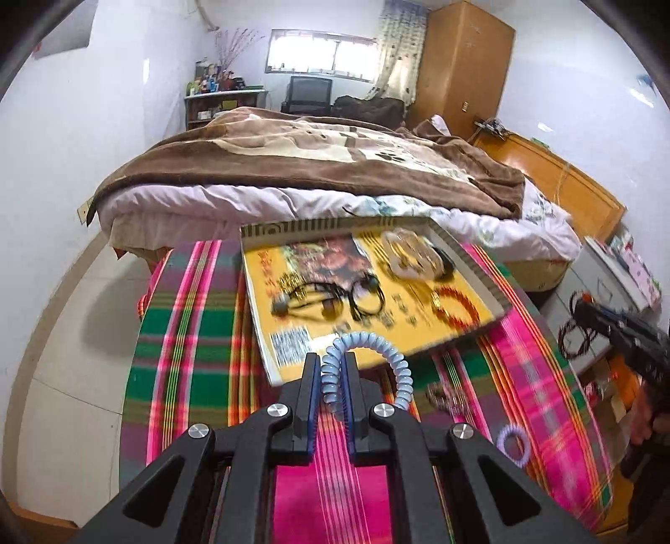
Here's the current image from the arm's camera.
Query: Is the pink plaid cloth at x=188, y=334 more in the foreground than the yellow-lined tray at x=335, y=226? Format: JSON
Result: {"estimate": true}
Query: Is pixel x=255, y=104 more in the foreground than pixel x=214, y=420? Format: JSON
Result: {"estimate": false}
Query: Is pixel x=305, y=261 more in the foreground than pixel x=333, y=454? Format: JSON
Result: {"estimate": false}
Query: Is pixel x=313, y=492 more in the foreground than pixel x=311, y=437? Format: JSON
Result: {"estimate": false}
